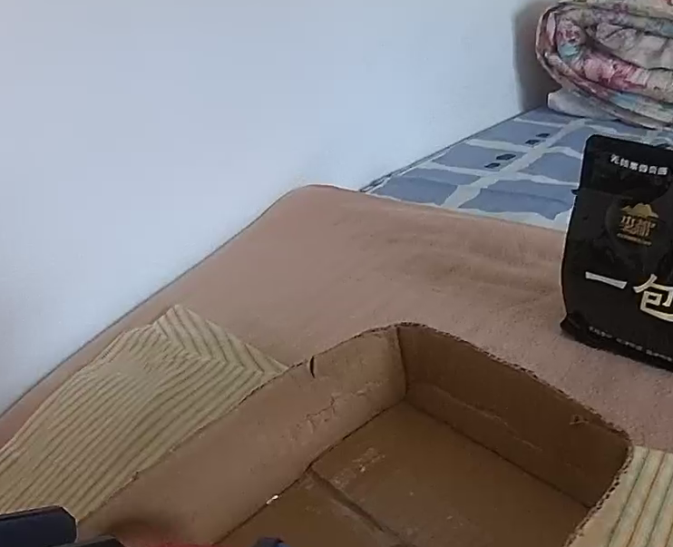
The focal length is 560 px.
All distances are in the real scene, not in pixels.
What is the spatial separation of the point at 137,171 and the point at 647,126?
35.55 inches

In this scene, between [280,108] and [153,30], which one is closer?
[153,30]

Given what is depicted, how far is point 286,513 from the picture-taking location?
11.26 inches

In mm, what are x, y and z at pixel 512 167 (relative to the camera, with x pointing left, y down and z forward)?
(-251, -163, 791)

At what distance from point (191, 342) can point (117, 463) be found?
0.130 m

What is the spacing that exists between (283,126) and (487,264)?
0.319 meters

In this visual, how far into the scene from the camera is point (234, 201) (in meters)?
0.640

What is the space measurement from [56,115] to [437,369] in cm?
41.0

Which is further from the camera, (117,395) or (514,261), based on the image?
(514,261)

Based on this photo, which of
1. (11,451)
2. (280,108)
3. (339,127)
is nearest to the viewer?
(11,451)

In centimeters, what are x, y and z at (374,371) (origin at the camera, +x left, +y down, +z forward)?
(-2.2, 5.8, 32.9)

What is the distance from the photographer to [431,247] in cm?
54.3

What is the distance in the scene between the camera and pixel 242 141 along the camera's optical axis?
629mm

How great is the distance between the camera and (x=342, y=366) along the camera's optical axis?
31.8 cm

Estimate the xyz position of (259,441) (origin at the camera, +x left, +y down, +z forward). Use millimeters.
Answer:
(44, 88, 293)

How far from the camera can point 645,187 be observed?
0.327m

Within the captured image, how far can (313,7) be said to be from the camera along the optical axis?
2.145 ft

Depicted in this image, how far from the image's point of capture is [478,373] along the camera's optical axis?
11.36 inches

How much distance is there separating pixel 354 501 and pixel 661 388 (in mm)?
218

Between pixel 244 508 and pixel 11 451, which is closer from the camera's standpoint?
pixel 244 508

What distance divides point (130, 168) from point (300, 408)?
34.6 cm

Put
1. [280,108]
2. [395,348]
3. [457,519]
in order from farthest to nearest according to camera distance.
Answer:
[280,108] → [395,348] → [457,519]

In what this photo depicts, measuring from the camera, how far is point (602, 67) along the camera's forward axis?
0.948 m
